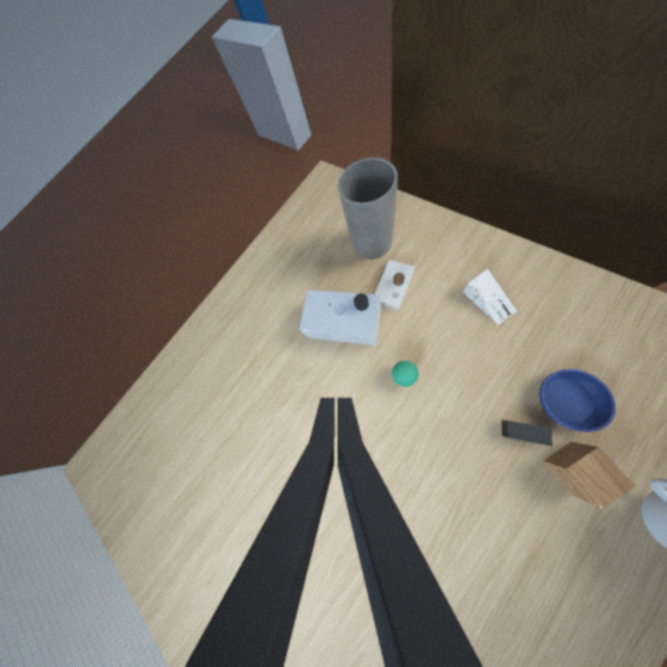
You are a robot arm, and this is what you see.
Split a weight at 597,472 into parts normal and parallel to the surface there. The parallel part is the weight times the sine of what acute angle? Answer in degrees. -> 0 deg
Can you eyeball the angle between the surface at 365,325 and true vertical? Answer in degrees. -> 90 deg
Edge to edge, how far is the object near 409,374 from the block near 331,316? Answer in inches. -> 2.1 inches
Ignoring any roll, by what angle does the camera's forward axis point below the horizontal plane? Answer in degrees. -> 69 deg
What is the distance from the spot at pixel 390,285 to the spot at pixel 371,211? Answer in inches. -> 5.9 inches
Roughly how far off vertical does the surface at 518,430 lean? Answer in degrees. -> 90 deg
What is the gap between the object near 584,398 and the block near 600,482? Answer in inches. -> 0.6 inches
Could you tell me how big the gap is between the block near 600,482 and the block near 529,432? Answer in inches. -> 0.6 inches
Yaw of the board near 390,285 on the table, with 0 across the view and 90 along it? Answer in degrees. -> 66 deg
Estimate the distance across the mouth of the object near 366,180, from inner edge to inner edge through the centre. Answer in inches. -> 3.5 inches
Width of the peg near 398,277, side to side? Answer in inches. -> 0.9 inches
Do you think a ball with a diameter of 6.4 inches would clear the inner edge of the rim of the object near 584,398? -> No
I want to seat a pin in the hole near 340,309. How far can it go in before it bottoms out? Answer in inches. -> 0.2 inches
